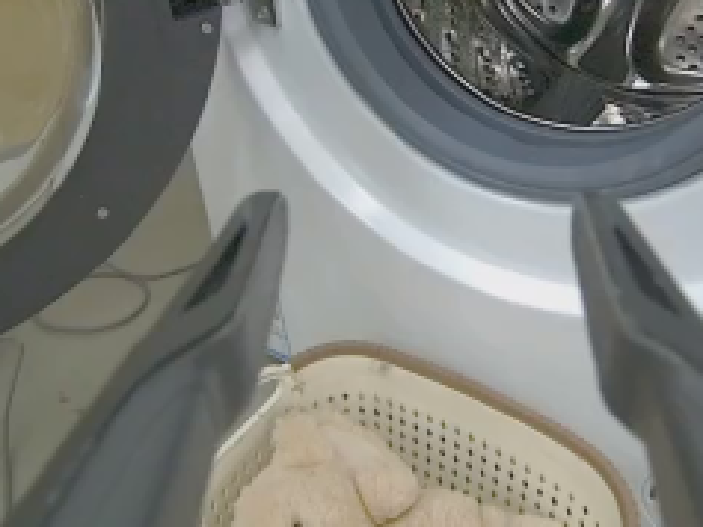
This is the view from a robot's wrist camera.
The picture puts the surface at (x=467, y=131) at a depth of 50.4cm.
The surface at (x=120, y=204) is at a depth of 52.0cm.
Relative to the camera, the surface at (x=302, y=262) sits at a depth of 64.4cm.
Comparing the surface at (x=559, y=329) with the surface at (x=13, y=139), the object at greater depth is the surface at (x=559, y=329).
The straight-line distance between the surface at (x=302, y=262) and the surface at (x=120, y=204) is 17.8cm.
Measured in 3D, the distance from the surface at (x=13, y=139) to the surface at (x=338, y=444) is 31.7cm.
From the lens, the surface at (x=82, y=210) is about 50.6cm away.
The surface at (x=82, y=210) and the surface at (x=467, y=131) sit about 27.6cm from each other.
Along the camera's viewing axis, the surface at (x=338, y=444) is 56.7cm out.
